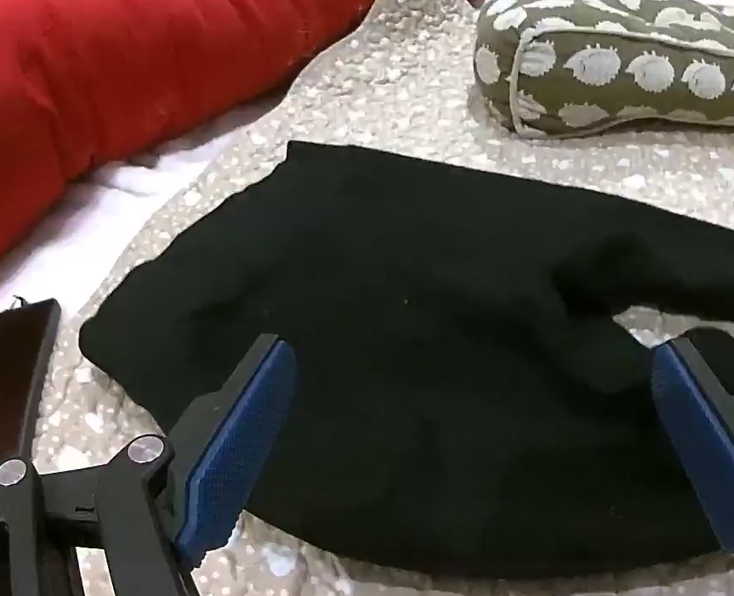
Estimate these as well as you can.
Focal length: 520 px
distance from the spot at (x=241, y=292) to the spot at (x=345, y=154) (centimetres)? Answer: About 15.0 cm apart.
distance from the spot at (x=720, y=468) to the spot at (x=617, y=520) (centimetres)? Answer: About 11.4 cm apart.
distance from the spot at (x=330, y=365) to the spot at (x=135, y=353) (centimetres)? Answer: About 9.5 cm apart.
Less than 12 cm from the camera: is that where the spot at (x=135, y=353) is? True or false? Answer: false
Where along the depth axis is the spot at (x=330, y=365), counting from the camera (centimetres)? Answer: Close to 23.7 cm.
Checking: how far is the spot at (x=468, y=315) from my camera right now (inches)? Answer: 9.0 in, roughly.
